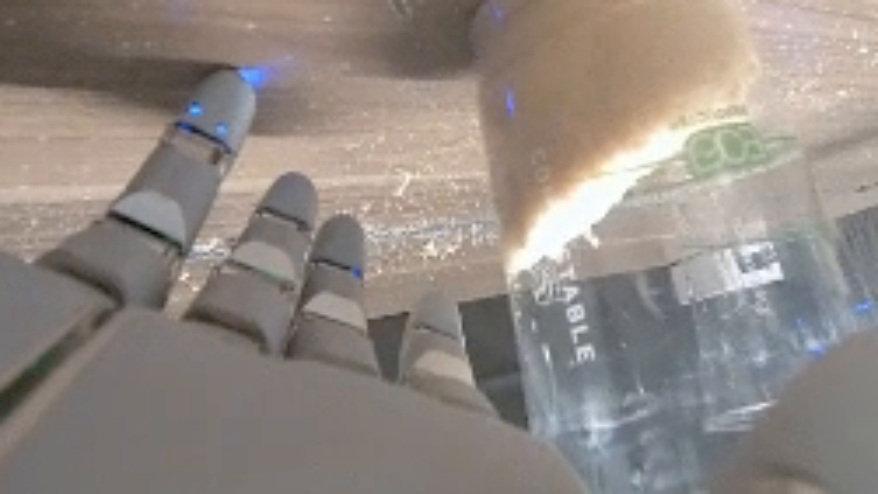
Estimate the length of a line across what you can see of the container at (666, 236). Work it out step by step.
Real span ~ 6.8 cm
Opposite edges: (504, 260), (813, 183)
Span in the image = sqrt((813 - 504)**2 + (260 - 183)**2) = 318 px
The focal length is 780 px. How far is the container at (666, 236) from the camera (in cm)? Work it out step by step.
Depth = focal length * real span / span in the image = 780 * 6.8 / 318 = 16.7 cm
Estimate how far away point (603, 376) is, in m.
0.16
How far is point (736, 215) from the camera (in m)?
0.16
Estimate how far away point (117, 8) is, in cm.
15.1
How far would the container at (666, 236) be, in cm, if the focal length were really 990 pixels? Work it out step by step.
Depth = focal length * real span / span in the image = 990 * 6.8 / 318 = 21.2 cm
